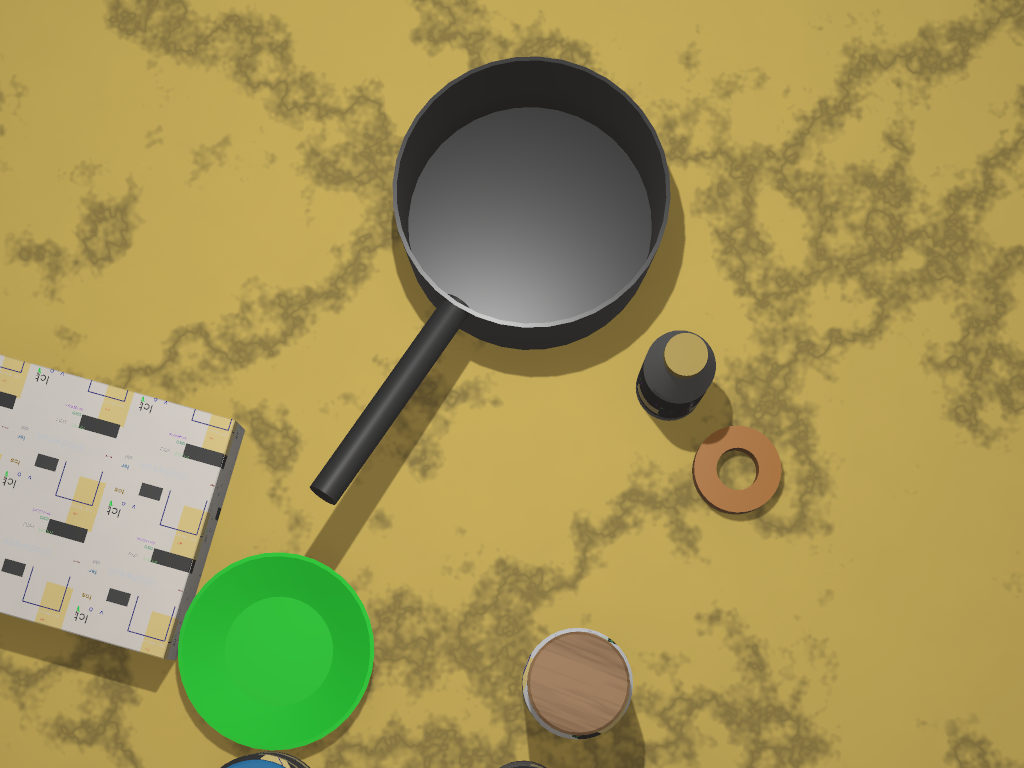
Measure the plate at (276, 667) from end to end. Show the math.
True span: about 14.4 cm
Edges: (276, 553), (276, 749)
Apparent span = 749 - 553 = 196 px
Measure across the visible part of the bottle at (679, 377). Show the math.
True span: about 4.8 cm
Edges: (644, 360), (705, 390)
Apparent span = sqrt((705 - 644)^2 + (390 - 360)^2) = 68 px
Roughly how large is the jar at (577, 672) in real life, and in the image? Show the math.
True span: about 7.5 cm
Edges: (577, 628), (577, 738)
Apparent span = 738 - 628 = 110 px
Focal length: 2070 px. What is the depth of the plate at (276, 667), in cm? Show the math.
Depth = focal length * true span / apparent span = 2070 * 14.4 / 196 = 152.1 cm
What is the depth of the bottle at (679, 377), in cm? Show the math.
Depth = focal length * true span / apparent span = 2070 * 4.8 / 68 = 146.1 cm
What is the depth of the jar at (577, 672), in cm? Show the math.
Depth = focal length * true span / apparent span = 2070 * 7.5 / 110 = 141.1 cm
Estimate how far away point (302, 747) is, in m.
1.545
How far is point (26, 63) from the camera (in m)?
1.623
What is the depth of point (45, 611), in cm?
150.1
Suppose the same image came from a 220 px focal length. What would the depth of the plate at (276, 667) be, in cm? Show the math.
Depth = focal length * true span / apparent span = 220 * 14.4 / 196 = 16.2 cm
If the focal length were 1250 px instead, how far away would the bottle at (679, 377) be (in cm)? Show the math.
Depth = focal length * true span / apparent span = 1250 * 4.8 / 68 = 88.2 cm
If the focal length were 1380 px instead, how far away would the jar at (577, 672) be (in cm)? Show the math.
Depth = focal length * true span / apparent span = 1380 * 7.5 / 110 = 94.1 cm
